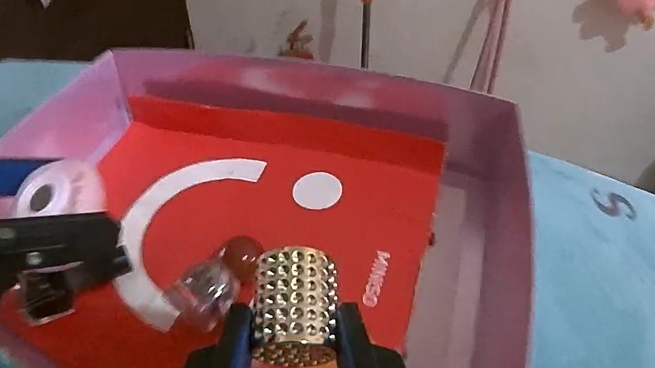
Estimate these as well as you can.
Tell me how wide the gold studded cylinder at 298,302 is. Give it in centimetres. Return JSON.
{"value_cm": 2.4}
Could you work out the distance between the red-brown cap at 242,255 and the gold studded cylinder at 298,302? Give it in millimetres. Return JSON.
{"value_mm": 105}
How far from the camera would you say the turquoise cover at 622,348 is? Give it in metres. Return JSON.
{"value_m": 0.172}
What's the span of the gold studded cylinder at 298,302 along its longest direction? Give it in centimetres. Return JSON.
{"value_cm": 3.6}
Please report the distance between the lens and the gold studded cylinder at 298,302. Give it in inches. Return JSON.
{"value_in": 4.4}
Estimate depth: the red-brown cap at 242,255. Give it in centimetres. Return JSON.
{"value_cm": 21.2}
